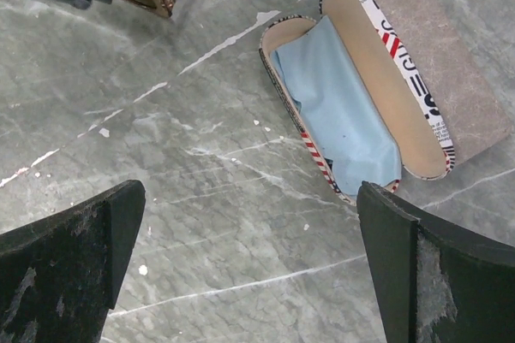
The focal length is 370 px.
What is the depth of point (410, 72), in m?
0.240
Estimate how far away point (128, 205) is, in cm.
13.4
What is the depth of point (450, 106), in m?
0.282
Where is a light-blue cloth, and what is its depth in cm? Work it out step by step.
Position in the image: (312, 61)
Opposite edges: (308, 126), (368, 94)
Span in pixels = sqrt((368 - 308)^2 + (126 - 94)^2) = 68 px
True span: about 5.3 cm
Depth = focal length * true span / span in pixels = 370 * 5.3 / 68 = 28.8 cm
